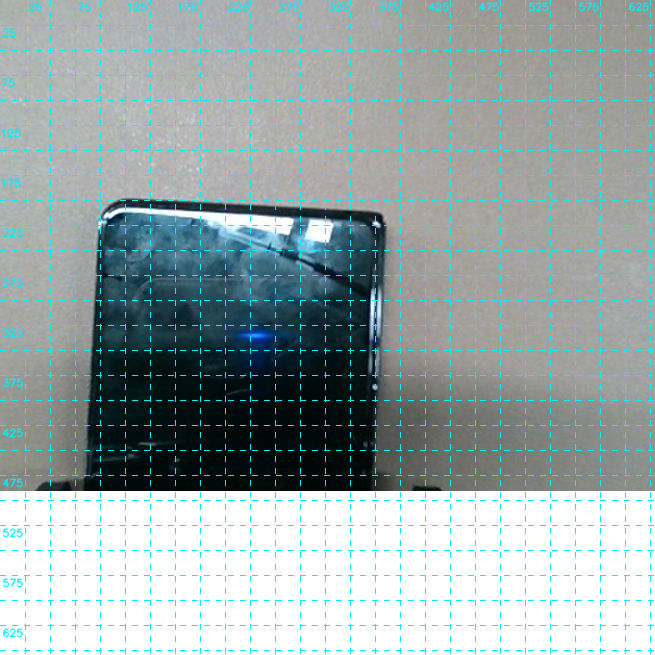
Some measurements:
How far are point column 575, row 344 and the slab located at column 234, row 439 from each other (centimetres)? 9.6cm
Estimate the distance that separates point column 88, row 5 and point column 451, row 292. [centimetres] 12.4cm
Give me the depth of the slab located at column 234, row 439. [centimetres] 13.9cm
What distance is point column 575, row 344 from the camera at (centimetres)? 16.1cm
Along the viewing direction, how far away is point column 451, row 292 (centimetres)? 15.8cm
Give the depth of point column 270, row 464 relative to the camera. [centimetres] 13.9cm
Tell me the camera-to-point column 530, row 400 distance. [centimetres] 15.8cm
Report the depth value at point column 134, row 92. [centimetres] 15.3cm
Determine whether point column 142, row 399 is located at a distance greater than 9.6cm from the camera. Yes
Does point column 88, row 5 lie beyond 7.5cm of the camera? Yes
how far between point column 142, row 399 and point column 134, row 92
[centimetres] 8.1cm
